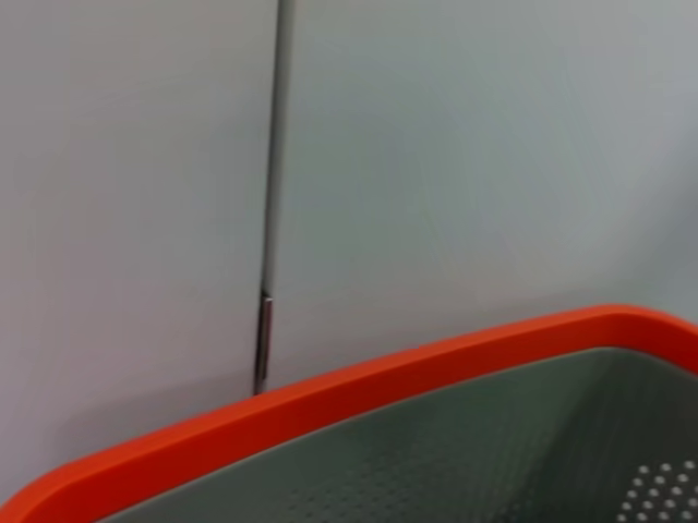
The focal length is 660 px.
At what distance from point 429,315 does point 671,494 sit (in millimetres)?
173

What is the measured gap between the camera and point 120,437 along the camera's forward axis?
294 millimetres

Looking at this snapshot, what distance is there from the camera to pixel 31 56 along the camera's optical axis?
8.28 inches

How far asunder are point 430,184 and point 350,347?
92 millimetres

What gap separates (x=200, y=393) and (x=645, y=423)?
0.25 m

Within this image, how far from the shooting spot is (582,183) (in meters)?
0.38

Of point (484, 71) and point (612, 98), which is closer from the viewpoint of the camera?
point (484, 71)

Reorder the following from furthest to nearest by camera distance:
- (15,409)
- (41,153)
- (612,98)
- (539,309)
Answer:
1. (539,309)
2. (612,98)
3. (15,409)
4. (41,153)

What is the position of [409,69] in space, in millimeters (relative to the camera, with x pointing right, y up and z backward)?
(28, 84, -283)

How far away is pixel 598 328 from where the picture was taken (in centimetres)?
35.9

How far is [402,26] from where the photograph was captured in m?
0.27

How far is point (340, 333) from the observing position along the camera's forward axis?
0.33 metres

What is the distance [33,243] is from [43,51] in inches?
2.62

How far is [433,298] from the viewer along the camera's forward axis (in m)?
0.36

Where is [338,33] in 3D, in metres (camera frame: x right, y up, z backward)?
(-0.001, 0.090, -0.258)

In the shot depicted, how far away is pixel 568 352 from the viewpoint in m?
0.36

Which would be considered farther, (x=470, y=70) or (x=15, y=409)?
(x=470, y=70)

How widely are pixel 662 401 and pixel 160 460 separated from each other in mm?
271

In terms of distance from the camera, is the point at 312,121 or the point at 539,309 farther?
the point at 539,309

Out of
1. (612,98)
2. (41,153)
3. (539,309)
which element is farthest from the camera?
(539,309)

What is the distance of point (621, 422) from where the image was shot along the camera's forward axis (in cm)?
38.4

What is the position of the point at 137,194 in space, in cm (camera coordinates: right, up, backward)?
(-7.6, 2.7, -24.8)

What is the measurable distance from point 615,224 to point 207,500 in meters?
0.29
